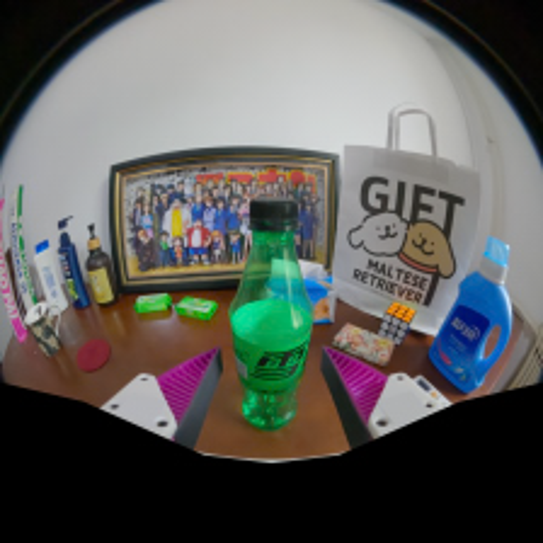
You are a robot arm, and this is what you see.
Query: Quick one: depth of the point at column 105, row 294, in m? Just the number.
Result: 0.397
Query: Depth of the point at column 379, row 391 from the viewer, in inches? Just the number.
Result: 3.3
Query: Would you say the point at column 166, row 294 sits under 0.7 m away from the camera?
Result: yes
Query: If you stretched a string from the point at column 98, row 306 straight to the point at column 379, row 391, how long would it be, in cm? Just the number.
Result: 60.5
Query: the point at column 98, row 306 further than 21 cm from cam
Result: yes
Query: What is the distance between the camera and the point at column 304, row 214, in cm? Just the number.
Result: 53.3
